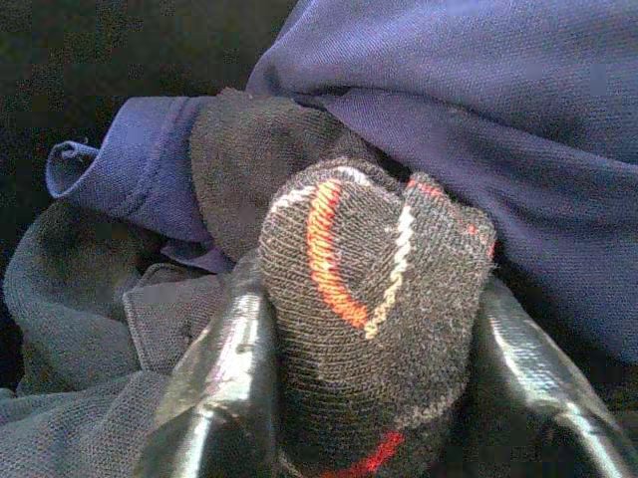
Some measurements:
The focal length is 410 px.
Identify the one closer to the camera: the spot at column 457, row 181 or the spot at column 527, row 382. spot at column 527, row 382
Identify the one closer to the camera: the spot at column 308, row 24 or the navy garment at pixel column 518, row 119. navy garment at pixel column 518, row 119
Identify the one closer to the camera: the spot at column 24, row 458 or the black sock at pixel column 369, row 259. black sock at pixel column 369, row 259
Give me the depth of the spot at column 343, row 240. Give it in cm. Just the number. 6.6
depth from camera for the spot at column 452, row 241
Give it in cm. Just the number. 6.7
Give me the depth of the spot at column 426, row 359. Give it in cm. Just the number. 6.4
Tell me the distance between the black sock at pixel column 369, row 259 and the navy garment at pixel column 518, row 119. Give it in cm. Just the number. 4.1
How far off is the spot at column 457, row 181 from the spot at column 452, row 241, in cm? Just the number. 2.2
